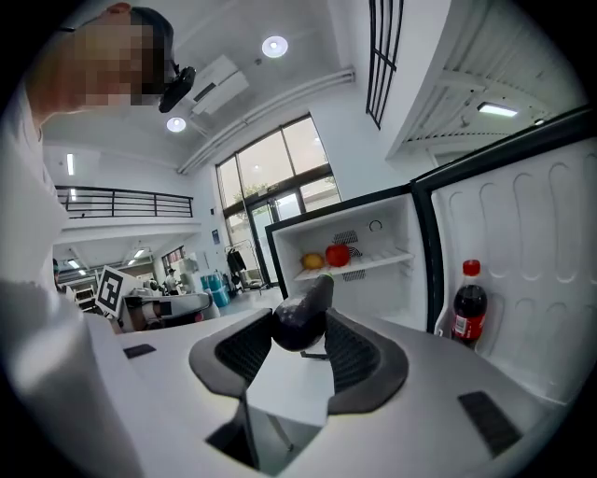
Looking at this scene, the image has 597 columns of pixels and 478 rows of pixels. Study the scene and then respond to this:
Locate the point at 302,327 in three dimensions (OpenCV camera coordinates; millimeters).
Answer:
(3, 65, 93)

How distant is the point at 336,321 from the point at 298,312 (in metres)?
0.029

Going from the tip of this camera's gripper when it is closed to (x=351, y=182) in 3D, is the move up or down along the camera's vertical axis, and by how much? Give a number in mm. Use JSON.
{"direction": "up", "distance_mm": 1177}

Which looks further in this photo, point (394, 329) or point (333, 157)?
point (333, 157)

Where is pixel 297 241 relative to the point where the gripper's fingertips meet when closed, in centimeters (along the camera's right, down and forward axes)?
(0.0, -4.3, 39.5)

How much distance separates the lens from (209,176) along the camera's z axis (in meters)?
3.663

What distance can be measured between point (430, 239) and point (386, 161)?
298.1cm

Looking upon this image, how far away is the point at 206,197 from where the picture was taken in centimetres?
372.8

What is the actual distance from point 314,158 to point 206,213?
3429 millimetres

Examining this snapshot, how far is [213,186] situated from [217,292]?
2.988 meters

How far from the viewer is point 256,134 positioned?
3327 mm

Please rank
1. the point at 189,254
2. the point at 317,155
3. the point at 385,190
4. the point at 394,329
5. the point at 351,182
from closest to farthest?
the point at 394,329
the point at 385,190
the point at 351,182
the point at 317,155
the point at 189,254

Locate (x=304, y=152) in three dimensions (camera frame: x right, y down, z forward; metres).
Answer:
(0.134, -2.084, 3.102)

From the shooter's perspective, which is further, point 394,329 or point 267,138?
point 267,138

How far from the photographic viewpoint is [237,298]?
349.9cm

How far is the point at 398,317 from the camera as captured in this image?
41.3 centimetres

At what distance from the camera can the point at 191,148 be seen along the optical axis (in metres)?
3.381

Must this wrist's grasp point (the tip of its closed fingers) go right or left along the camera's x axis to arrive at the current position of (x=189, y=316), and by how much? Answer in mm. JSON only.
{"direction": "left", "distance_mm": 140}

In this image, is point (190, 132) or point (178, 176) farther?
point (178, 176)

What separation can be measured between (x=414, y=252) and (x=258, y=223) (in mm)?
3626

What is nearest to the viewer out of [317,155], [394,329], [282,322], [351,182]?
[394,329]

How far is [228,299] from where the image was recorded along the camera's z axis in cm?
326.8

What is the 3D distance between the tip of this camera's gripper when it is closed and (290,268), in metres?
0.317

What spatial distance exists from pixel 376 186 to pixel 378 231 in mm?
2515

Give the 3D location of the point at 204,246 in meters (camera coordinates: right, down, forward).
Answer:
(-2.915, 0.233, 3.873)

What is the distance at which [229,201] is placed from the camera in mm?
3835

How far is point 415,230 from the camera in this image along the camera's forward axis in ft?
0.882
